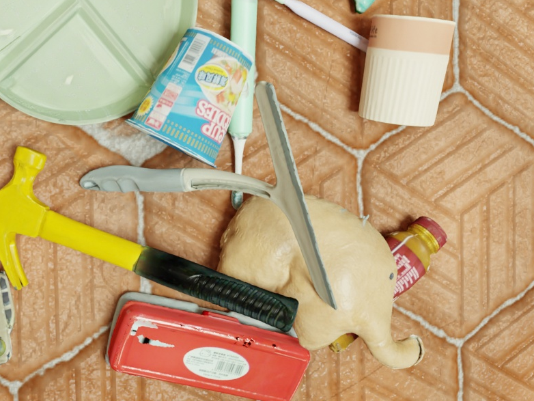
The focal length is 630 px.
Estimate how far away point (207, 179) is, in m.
0.546
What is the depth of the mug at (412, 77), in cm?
66.5
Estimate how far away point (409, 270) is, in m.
0.647
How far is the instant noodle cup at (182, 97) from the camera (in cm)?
59.6
